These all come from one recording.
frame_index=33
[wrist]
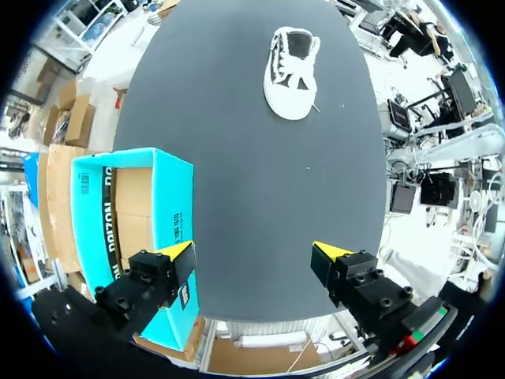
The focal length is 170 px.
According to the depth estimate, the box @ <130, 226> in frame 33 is 11.8 in from the camera.
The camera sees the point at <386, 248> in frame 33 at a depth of 44.3 in.
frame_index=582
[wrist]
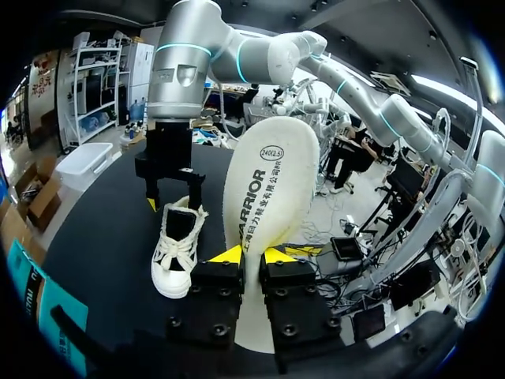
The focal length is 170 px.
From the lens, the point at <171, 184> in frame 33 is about 8.5 in away.
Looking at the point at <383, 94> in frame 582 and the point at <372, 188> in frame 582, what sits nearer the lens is the point at <372, 188> in frame 582.
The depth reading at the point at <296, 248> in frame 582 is 51.4 in.
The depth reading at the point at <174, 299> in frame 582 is 9.6 in.
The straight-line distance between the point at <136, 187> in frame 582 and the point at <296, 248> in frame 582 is 49.1 in.
